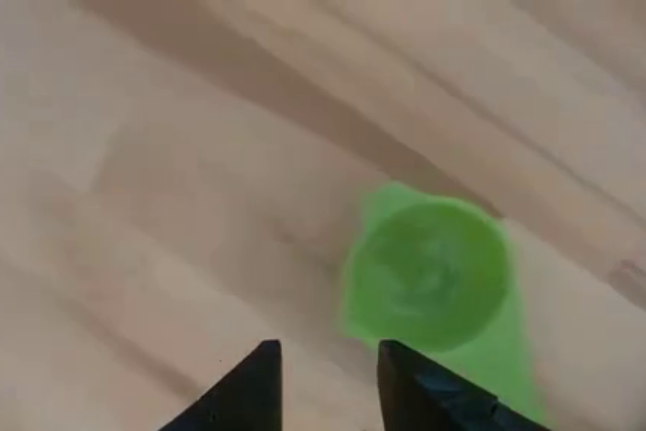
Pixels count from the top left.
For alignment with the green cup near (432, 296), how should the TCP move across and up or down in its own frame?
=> It's 5.0 centimetres to the right and 2.7 centimetres down in the gripper's frame.
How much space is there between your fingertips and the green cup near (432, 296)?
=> 11.2 centimetres in a straight line.
